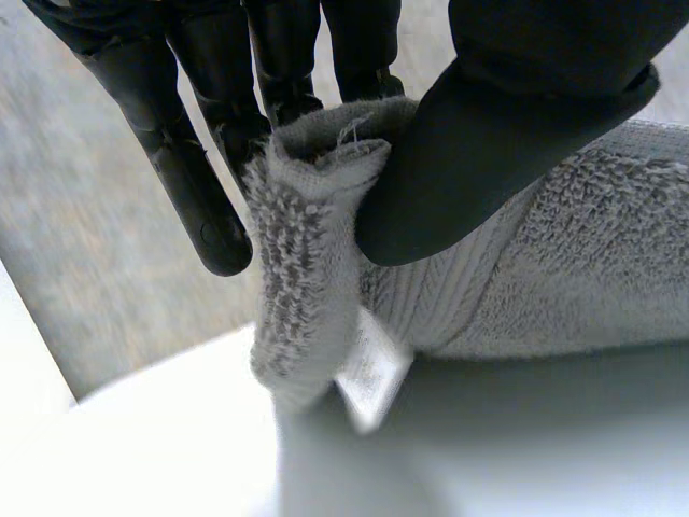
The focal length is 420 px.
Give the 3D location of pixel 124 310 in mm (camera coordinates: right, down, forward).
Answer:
(-302, 66, 574)

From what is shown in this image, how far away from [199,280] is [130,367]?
15.4 cm

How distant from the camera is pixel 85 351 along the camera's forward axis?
56.9 cm

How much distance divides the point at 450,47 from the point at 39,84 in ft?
1.836

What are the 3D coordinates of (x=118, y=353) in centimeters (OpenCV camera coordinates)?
(-31.2, 12.7, 57.9)

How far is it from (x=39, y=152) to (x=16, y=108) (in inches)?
2.24

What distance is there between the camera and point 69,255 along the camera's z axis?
1.812 ft

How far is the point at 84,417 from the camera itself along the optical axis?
1.595 feet

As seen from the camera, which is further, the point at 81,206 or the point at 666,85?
the point at 666,85

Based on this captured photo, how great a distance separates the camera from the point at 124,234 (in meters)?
0.563

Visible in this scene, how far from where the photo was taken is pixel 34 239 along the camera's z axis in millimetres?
542

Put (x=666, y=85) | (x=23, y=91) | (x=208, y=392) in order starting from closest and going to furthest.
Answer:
(x=208, y=392) < (x=23, y=91) < (x=666, y=85)

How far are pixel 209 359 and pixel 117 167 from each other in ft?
0.916

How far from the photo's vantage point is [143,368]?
586 mm

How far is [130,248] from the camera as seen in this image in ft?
1.860

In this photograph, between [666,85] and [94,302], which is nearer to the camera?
[94,302]

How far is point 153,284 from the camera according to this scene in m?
0.579

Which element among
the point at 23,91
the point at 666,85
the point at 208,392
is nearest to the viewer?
the point at 208,392

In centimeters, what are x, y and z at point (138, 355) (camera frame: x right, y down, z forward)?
(-28.8, 13.1, 58.5)

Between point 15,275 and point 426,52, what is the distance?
2.111 feet

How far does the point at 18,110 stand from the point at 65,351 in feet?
1.027

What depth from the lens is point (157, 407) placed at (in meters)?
0.440

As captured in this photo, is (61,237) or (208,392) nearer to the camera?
(208,392)
